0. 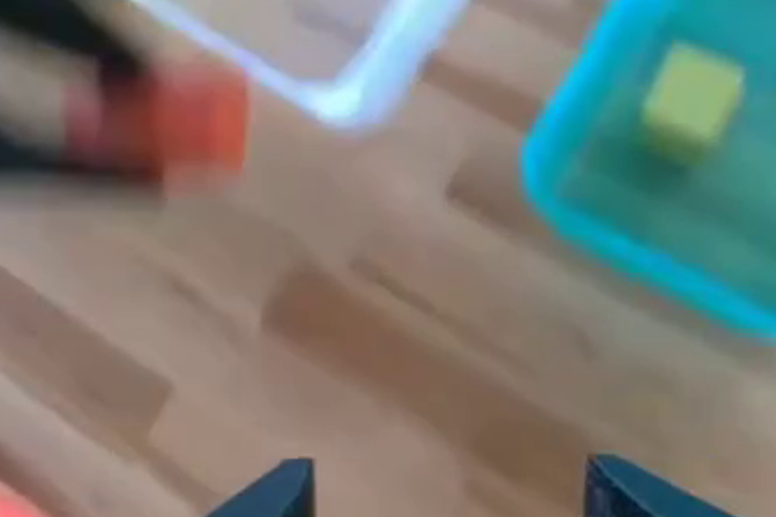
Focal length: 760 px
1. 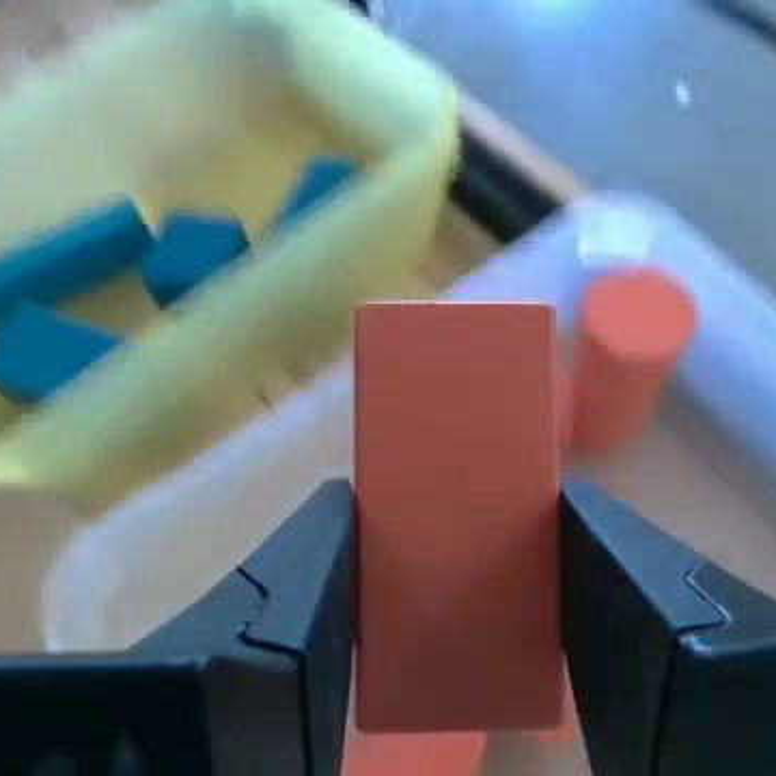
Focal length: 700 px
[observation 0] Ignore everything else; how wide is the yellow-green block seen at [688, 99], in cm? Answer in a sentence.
The width across the yellow-green block seen at [688, 99] works out to 3.3 cm.
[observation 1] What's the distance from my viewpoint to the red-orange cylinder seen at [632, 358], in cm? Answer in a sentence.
Relative to the camera, the red-orange cylinder seen at [632, 358] sits at a depth of 17.9 cm.
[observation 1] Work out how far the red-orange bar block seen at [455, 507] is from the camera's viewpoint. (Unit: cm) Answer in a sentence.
The depth of the red-orange bar block seen at [455, 507] is 9.4 cm.
